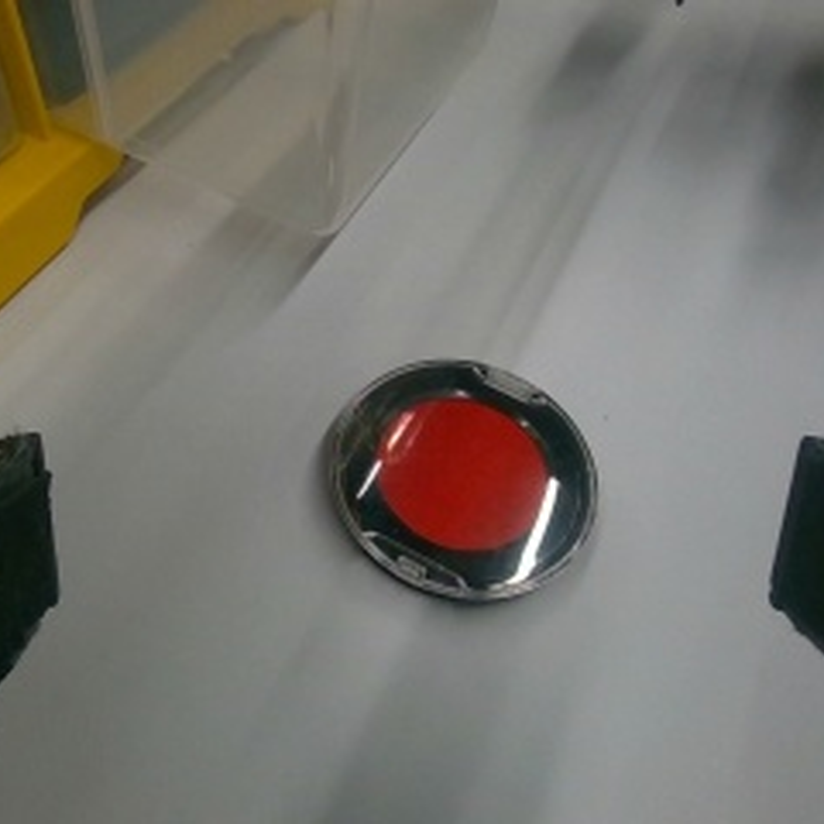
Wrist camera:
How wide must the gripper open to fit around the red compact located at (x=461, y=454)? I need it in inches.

2.4 in.

